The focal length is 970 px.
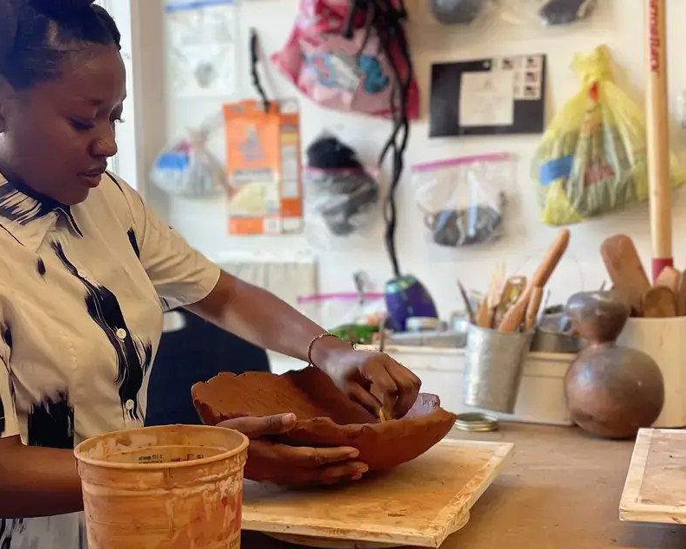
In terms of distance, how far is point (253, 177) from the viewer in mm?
2839

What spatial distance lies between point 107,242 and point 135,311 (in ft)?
0.42

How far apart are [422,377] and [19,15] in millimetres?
1155

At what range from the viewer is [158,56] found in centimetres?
294

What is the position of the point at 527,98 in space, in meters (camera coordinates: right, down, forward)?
(0.47, -0.45, 2.49)

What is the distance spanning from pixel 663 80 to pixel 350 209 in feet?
2.89

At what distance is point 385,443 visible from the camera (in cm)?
127

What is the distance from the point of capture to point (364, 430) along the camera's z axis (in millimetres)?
1248

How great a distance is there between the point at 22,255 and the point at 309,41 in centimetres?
147

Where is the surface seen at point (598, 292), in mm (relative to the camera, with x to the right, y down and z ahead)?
(498, 34, 1926)

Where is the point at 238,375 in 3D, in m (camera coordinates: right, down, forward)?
(-0.16, 0.15, 1.47)

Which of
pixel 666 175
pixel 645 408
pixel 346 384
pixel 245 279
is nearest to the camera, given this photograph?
pixel 346 384

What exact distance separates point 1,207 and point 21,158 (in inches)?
3.0

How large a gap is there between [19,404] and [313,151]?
5.01ft

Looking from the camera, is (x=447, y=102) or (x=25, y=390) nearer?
(x=25, y=390)

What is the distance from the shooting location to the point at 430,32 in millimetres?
2595

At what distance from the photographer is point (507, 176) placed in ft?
8.32

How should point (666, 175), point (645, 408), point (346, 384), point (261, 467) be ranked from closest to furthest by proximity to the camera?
point (261, 467), point (346, 384), point (645, 408), point (666, 175)

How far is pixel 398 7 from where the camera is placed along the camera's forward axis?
2.55m

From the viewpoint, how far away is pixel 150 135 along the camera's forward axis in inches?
115

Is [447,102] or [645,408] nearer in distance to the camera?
[645,408]

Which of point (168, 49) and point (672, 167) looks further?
point (168, 49)

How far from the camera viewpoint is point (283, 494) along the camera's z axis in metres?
1.28
